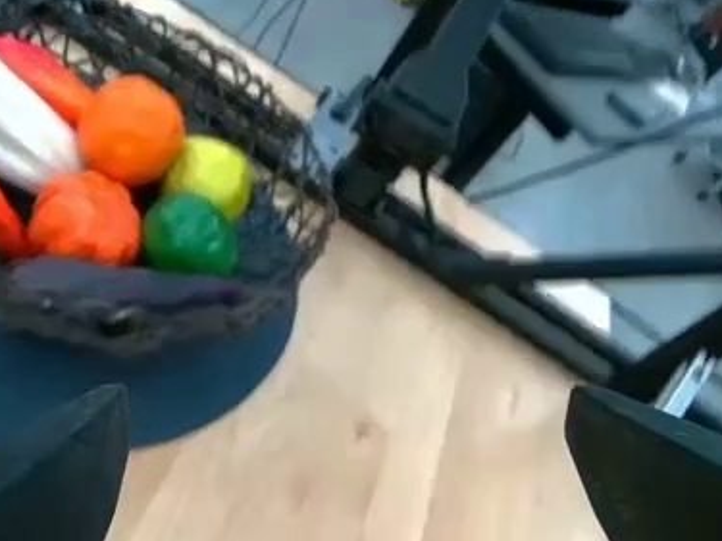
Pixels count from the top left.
To blur out the green pickle at (x=189, y=230) for privacy, which half of the image should I blur, right or left? Format: JSON
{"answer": "left"}
Is the gripper's right side, from the camera's view, the side facing the lemon at (x=210, y=172)? Format: JSON
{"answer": "no"}
Which direction, left or right, do you sweep the orange at (x=133, y=128) to get it closer to the gripper, as the camera sees it? Format: JSON
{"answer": "right"}
If someone slid the green pickle at (x=189, y=230) farther out on the gripper's same side, would it move left or right as seen by the camera? Format: JSON
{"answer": "left"}
